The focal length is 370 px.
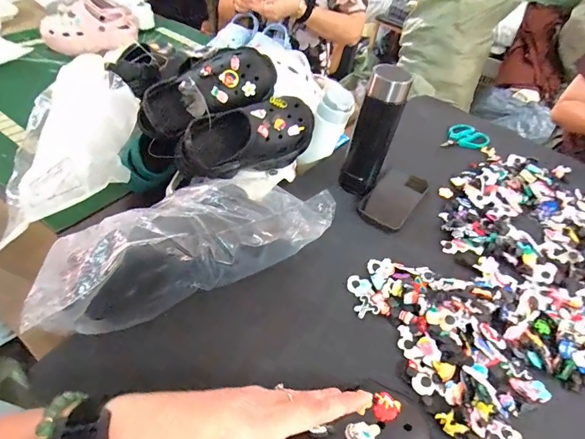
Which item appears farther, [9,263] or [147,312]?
[9,263]

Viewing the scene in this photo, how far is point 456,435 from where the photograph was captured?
1.285 feet

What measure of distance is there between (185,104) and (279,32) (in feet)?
2.603

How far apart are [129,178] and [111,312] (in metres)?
0.315

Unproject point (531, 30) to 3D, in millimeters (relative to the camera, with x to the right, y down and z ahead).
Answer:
(1295, -1027, 2042)

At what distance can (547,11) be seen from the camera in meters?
2.028

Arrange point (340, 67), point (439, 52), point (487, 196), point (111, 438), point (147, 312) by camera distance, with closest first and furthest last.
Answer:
1. point (111, 438)
2. point (147, 312)
3. point (487, 196)
4. point (340, 67)
5. point (439, 52)

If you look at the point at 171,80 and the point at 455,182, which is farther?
the point at 455,182

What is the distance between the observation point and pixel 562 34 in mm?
1959

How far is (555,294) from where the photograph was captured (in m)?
0.538

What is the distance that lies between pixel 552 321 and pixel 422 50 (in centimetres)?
192.9

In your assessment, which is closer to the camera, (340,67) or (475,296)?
(475,296)

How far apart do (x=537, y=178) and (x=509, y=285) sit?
0.944ft

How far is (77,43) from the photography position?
1.037 meters

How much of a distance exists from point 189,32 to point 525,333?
1.331 meters

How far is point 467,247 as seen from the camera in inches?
23.16

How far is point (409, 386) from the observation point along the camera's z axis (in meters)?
0.425

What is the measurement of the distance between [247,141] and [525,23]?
2.213 metres

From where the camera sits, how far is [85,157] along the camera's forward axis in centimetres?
58.6

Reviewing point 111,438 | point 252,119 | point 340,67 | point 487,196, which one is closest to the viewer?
point 111,438

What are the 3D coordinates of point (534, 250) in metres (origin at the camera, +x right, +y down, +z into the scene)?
(0.375, 0.048, 0.586)

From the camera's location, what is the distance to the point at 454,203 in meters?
0.664

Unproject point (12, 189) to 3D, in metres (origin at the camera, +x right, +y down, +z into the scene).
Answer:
(-0.443, -0.047, 0.564)
